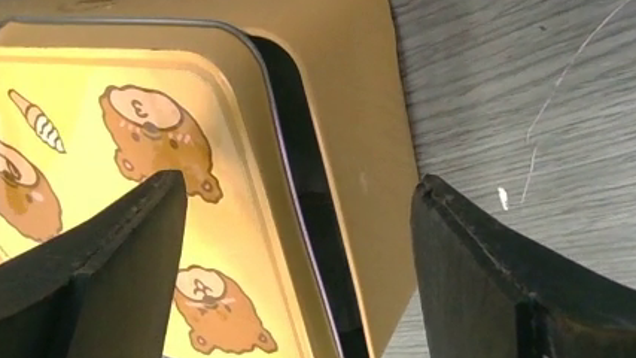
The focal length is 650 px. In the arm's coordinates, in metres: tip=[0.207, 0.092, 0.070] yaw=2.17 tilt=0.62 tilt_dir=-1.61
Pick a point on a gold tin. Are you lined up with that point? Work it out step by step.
Gold tin: at (219, 76)
Going straight down, the gripper lands at: (317, 161)
Error right in the image: about -0.015 m
Error up in the image: about 0.026 m
Image right, in the arm's axes = (cos(yaw), sin(yaw)) = (cos(2.17), sin(2.17)) = (-0.564, 0.826)
Image up, in the arm's axes = (-sin(yaw), cos(yaw)) = (-0.826, -0.564)
Move = error right * image right + error up * image up = -0.015 * (-0.564, 0.826) + 0.026 * (-0.826, -0.564) = (-0.013, -0.027) m
Goal = tip + move = (0.207, 0.092) + (-0.013, -0.027) = (0.194, 0.065) m
Distance to move = sqrt((-0.013)^2 + (-0.027)^2) = 0.030 m
Lined up (within 0.02 m)? 0.030 >= 0.02, so no
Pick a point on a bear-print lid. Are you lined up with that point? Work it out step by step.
Bear-print lid: at (48, 111)
Going straight down, the gripper lands at: (317, 161)
Error right in the image: about -0.078 m
Error up in the image: about -0.001 m
Image right, in the arm's axes = (cos(yaw), sin(yaw)) = (cos(2.17), sin(2.17)) = (-0.564, 0.826)
Image up, in the arm's axes = (-sin(yaw), cos(yaw)) = (-0.826, -0.564)
Move = error right * image right + error up * image up = -0.078 * (-0.564, 0.826) + (-0.001) * (-0.826, -0.564) = (0.045, -0.064) m
Goal = tip + move = (0.207, 0.092) + (0.045, -0.064) = (0.252, 0.028) m
Distance to move = sqrt(0.045^2 + (-0.064)^2) = 0.078 m
Lined up (within 0.02 m)? 0.078 >= 0.02, so no
